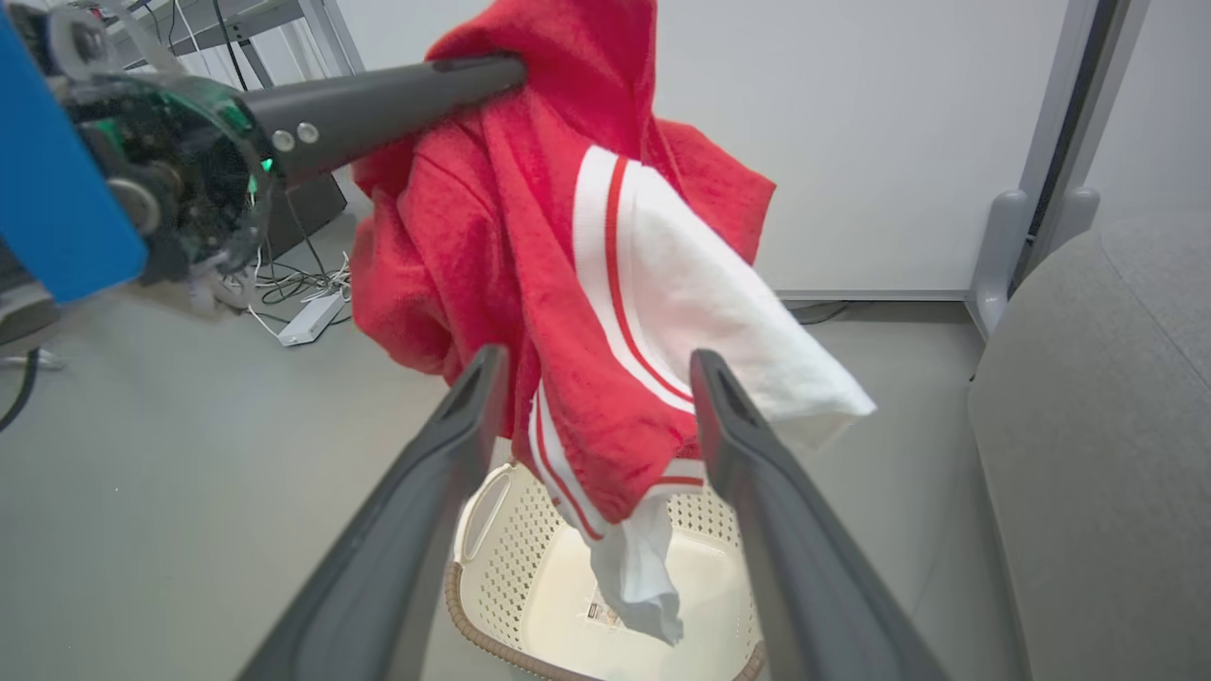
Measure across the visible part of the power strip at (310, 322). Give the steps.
Actual span: about 19.9 cm
Opposite edges: (287, 346), (340, 293)
Span in pixels = sqrt((340 - 287)^2 + (346 - 293)^2) = 75 px
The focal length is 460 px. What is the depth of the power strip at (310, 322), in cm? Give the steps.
Distance = focal length * actual span / span in pixels = 460 * 19.9 / 75 = 122.1 cm
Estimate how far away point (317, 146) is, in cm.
11.0
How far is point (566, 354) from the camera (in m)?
0.122
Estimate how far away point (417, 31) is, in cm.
70.2
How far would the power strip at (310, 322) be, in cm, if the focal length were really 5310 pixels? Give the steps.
Distance = focal length * actual span / span in pixels = 5310 * 19.9 / 75 = 1408.9 cm
